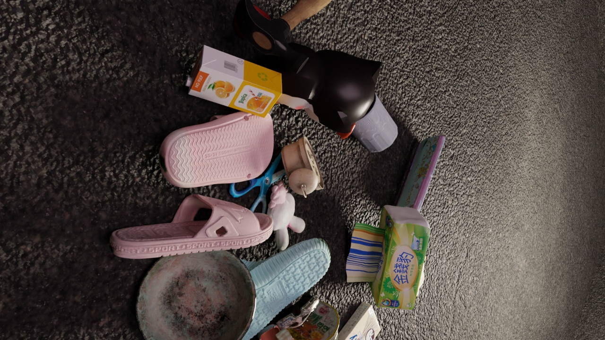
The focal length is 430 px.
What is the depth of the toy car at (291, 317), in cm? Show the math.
Edge pixels: (277, 327), (319, 297)
Real span ~ 8.7 cm
Span in the image = sqrt((319 - 277)**2 + (327 - 297)**2) = 52 px
Depth = focal length * real span / span in the image = 430 * 8.7 / 52 = 71.9 cm
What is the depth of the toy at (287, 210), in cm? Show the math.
Edge pixels: (272, 186), (288, 244)
Real span ~ 10.1 cm
Span in the image = sqrt((288 - 272)**2 + (244 - 186)**2) = 60 px
Depth = focal length * real span / span in the image = 430 * 10.1 / 60 = 72.4 cm
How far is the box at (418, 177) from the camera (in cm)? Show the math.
Edge pixels: (433, 136), (408, 207)
Real span ~ 17.6 cm
Span in the image = sqrt((433 - 408)**2 + (207 - 136)**2) = 75 px
Depth = focal length * real span / span in the image = 430 * 17.6 / 75 = 100.9 cm
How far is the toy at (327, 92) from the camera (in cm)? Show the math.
Edge pixels: (256, 61), (375, 93)
Real span ~ 19.8 cm
Span in the image = sqrt((375 - 256)**2 + (93 - 61)**2) = 123 px
Depth = focal length * real span / span in the image = 430 * 19.8 / 123 = 69.2 cm
